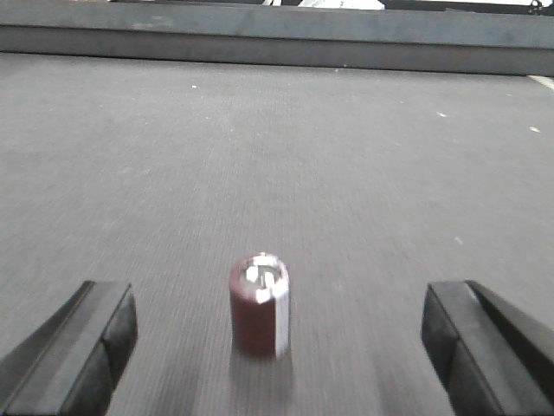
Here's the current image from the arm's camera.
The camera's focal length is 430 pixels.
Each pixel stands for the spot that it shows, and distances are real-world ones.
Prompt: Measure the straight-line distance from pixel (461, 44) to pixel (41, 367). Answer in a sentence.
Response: The segment joining pixel (461, 44) and pixel (41, 367) has a length of 0.721 metres.

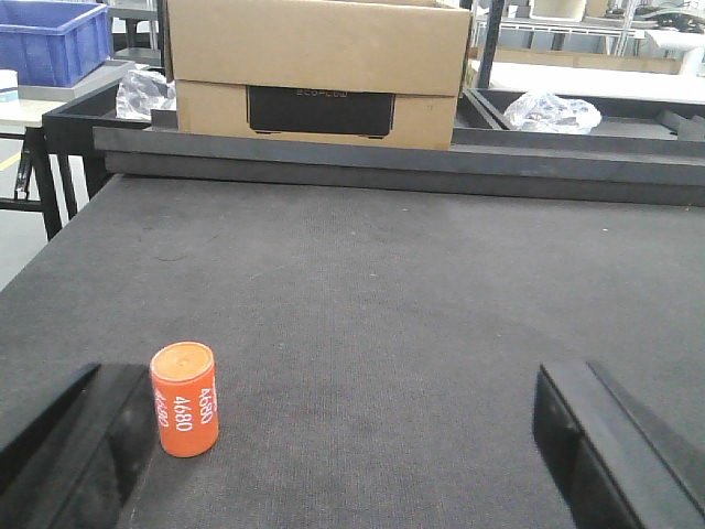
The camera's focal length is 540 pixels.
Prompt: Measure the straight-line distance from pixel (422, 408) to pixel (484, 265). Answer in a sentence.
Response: The segment joining pixel (422, 408) and pixel (484, 265) has a length of 0.291 metres.

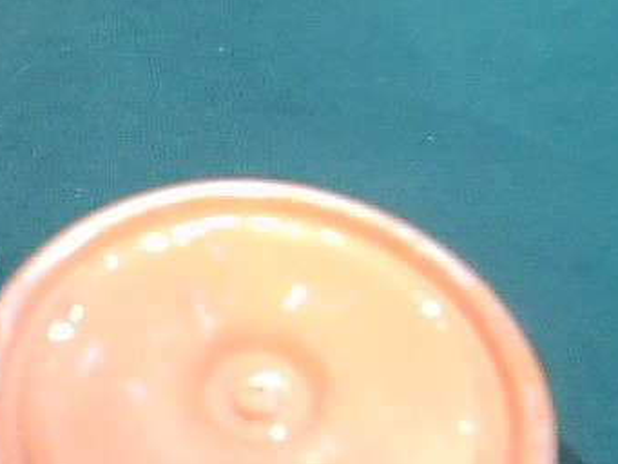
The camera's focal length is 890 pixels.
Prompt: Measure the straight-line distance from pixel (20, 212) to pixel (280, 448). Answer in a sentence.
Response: The segment joining pixel (20, 212) and pixel (280, 448) has a length of 0.485 metres.

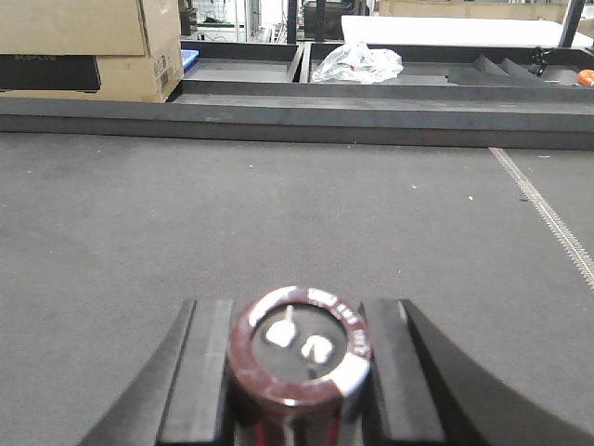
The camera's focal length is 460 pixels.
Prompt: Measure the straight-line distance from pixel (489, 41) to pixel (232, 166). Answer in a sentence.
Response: The segment joining pixel (489, 41) and pixel (232, 166) has a length of 1.594 metres.

